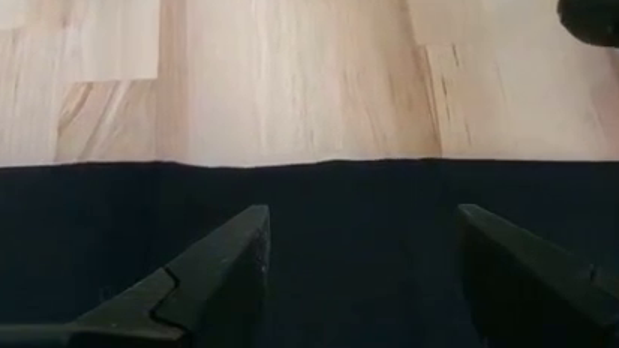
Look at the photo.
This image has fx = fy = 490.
estimated depth of the point at x=390, y=317 - 20.4 centimeters
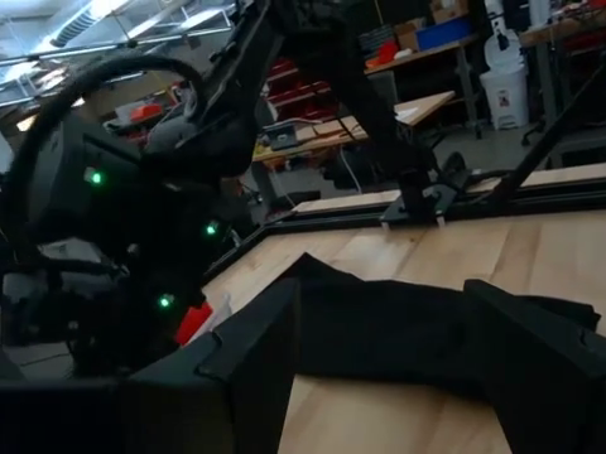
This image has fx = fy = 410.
estimated depth of the point at x=33, y=256 - 26.8 centimeters
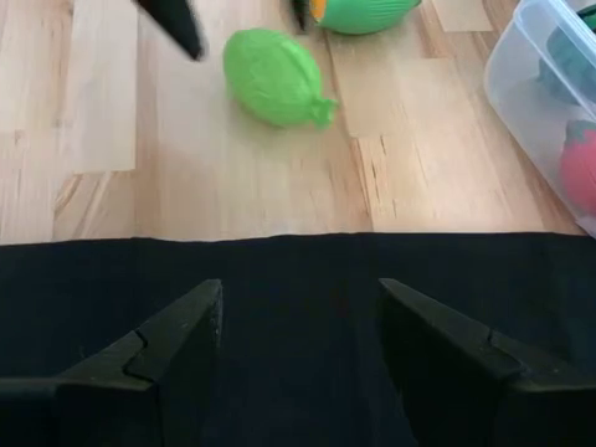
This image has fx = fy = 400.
estimated depth of the point at x=509, y=368 - 6.4 centimeters
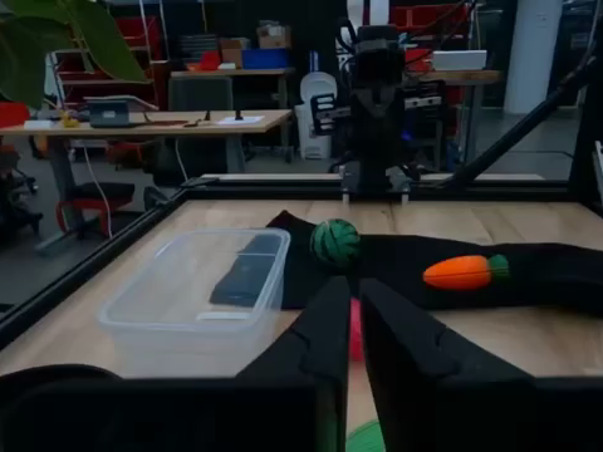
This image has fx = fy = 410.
estimated depth of the point at x=231, y=33 - 507.9 centimeters
